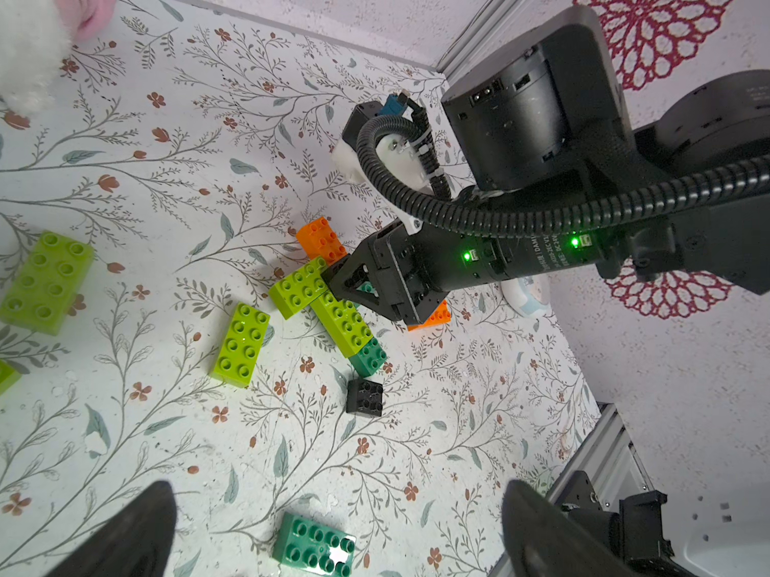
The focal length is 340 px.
**If the frame were rotated by two half-turns, where would the small black square plastic brick near column 363, row 390 sit relative to the lime green brick near column 39, row 298, left or right?**
right

**Printed on a clear overhead transparency and flipped over, which side of the lime green brick near column 39, row 298 would the small black square plastic brick near column 363, row 390 show up on, right or left?**
left

**Someone says the lime green brick near column 39, row 298 is farther from the camera than the small black square plastic brick near column 363, row 390. Are they right?**
no

**If a function returns true when its first argument is nearer the camera, does `check(the small black square plastic brick near column 363, row 390, the lime green brick near column 39, row 298)` return true?**
no

